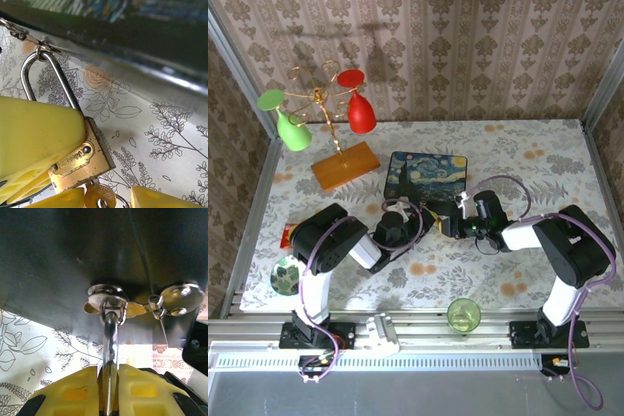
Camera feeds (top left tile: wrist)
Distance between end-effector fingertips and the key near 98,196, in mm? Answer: 8 millimeters
